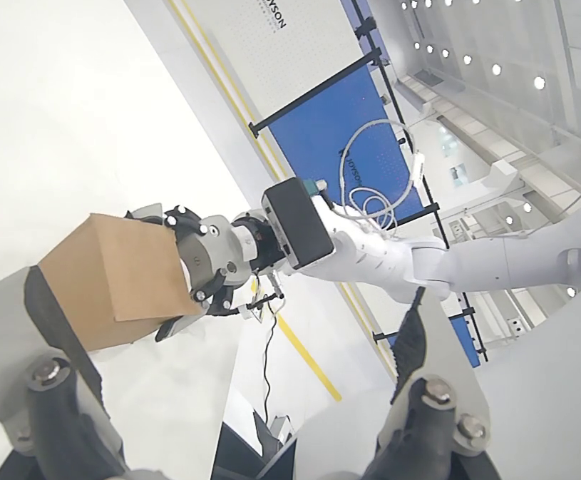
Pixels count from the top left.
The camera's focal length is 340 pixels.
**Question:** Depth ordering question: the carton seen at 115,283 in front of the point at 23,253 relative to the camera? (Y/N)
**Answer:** Y

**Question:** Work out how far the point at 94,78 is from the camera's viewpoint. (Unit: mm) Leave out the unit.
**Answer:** 441

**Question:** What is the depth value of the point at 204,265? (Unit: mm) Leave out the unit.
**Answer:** 302

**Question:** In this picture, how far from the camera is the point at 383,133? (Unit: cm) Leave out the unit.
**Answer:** 306.3

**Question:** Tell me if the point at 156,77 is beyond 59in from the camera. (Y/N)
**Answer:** N

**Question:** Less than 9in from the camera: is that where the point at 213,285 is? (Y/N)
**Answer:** N

